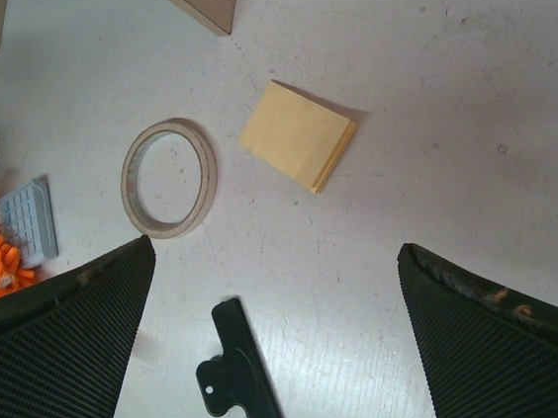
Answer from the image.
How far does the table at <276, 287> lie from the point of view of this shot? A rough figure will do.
About 268 millimetres.
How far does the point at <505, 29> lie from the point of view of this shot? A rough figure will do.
About 213 millimetres.
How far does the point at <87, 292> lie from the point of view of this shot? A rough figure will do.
About 100 millimetres.
